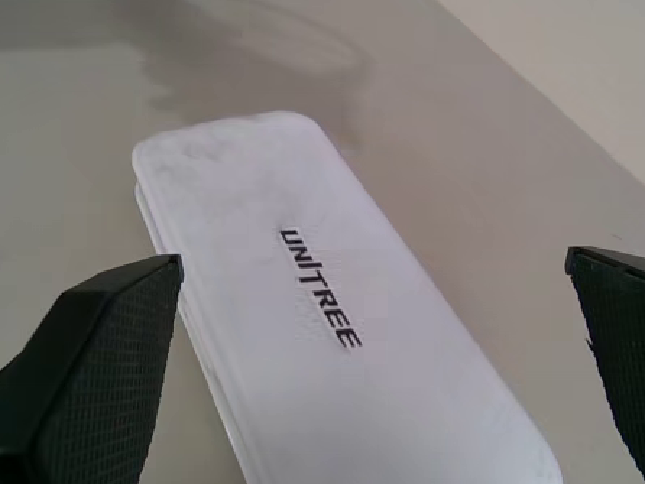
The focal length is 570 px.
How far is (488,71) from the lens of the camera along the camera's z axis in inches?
16.23

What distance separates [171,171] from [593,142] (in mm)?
282

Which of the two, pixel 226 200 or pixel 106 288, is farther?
pixel 226 200

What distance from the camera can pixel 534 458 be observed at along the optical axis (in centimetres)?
17.9

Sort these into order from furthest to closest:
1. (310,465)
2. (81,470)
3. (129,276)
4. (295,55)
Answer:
(295,55)
(310,465)
(129,276)
(81,470)

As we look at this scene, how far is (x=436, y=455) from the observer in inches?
6.96

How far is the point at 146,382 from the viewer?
85 mm

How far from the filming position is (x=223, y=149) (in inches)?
10.02

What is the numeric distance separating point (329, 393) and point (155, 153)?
0.131 metres

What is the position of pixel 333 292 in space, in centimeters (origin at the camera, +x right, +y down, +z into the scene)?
(0.4, 1.8, 21.1)

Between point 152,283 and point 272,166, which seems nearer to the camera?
point 152,283

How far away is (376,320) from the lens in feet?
0.673

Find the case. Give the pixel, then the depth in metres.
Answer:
(342,372), 0.191 metres

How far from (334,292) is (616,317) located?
0.131m

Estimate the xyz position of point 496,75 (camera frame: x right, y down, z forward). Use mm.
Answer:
(127, -122, 411)

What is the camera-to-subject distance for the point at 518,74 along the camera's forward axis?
419 millimetres

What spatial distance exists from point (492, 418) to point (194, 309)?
10.7cm

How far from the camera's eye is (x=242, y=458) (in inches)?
6.79
